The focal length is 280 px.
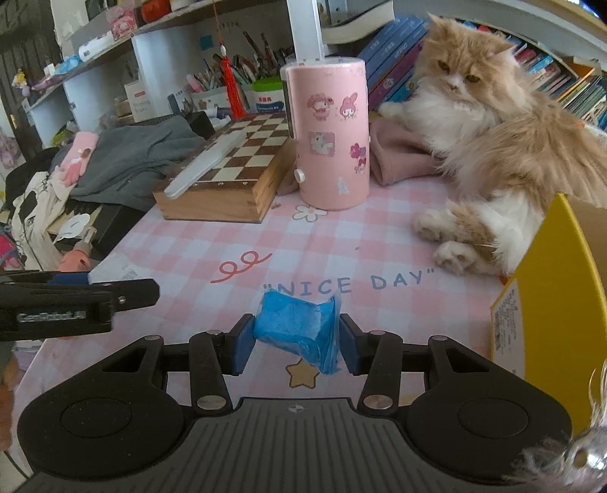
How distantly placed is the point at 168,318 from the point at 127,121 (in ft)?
2.498

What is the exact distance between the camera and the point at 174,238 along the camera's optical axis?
1.050 feet

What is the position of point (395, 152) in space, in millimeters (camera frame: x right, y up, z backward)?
(131, 129, -333)

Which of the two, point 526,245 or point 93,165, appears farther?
point 93,165

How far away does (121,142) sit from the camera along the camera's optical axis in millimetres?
460

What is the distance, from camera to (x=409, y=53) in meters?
0.353

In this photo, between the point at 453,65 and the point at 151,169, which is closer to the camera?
the point at 453,65

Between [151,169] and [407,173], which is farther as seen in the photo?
[151,169]

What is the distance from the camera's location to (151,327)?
0.230m

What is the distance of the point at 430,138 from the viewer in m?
0.322

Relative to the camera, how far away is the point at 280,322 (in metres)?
0.129

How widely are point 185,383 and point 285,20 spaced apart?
736mm

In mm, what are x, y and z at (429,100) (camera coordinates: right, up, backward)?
(178, 198, -302)

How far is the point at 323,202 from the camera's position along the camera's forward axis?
30.9 cm

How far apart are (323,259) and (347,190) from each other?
3.33 inches

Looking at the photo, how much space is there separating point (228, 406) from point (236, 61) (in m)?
0.747

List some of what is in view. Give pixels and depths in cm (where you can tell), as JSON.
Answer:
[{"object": "crumpled blue plastic bag", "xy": [299, 328], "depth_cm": 12.6}, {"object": "yellow box", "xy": [550, 303]}]

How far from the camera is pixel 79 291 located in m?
0.107
